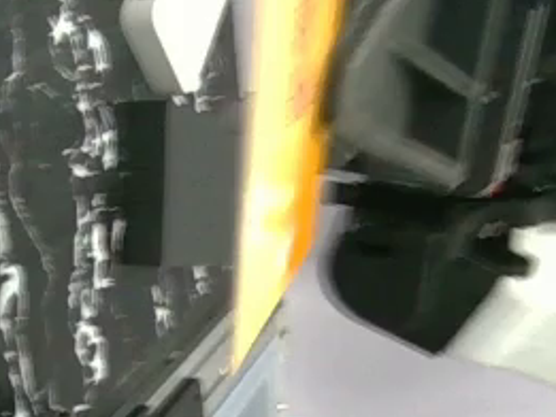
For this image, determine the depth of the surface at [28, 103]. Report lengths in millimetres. 463 millimetres
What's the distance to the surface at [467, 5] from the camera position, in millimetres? 241 millimetres
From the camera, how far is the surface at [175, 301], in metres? 0.636 metres
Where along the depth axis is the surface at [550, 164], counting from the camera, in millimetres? 322 millimetres
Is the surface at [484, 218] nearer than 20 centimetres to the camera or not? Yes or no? No
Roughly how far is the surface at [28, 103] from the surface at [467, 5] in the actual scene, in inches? 11.1 inches
